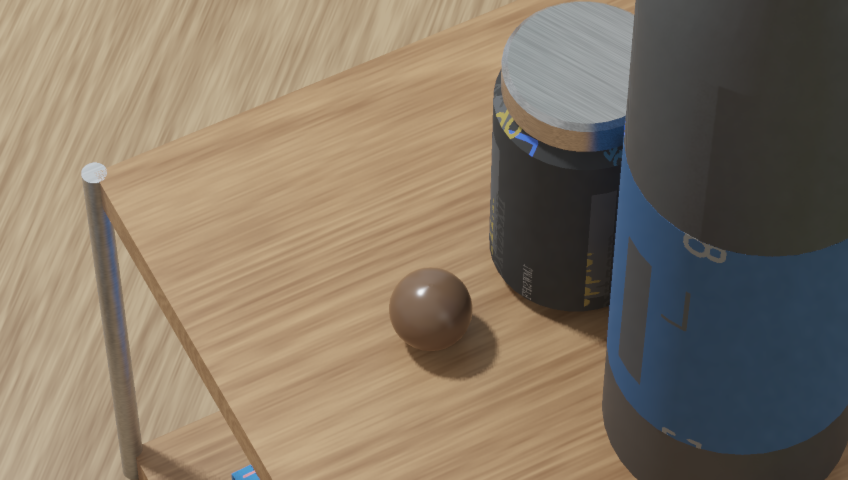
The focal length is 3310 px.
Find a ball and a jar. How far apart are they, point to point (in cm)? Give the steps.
Ball: pixel (430, 309), depth ≈ 115.8 cm
Jar: pixel (560, 153), depth ≈ 111.4 cm
Gap in the image plane ≈ 6.9 cm
Depth gap = 115.8 - 111.4 = 4.4 cm
Distance = √(gap in the image plane² + depth gap²) = √(6.9² + 4.4²) = 8.2 cm
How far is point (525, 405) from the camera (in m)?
1.17
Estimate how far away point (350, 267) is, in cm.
120.1
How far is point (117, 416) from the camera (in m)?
1.36
